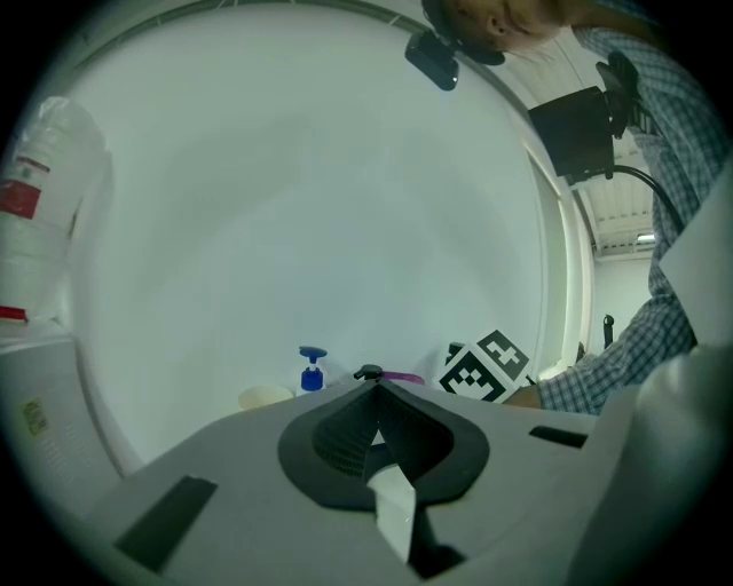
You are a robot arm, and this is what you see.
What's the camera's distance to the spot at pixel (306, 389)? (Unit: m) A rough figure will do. 0.21 metres.
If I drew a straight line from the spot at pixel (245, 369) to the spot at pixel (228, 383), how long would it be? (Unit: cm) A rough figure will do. 4 centimetres.
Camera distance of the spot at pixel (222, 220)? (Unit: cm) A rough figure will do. 23 centimetres.
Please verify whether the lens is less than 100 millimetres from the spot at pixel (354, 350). No.
